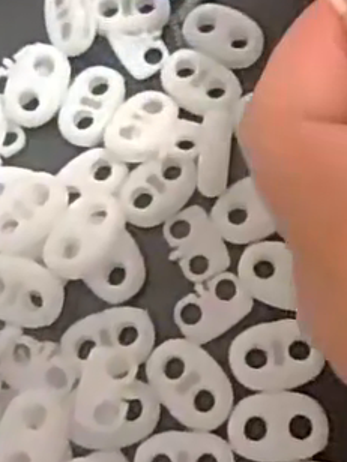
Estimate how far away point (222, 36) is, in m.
0.231
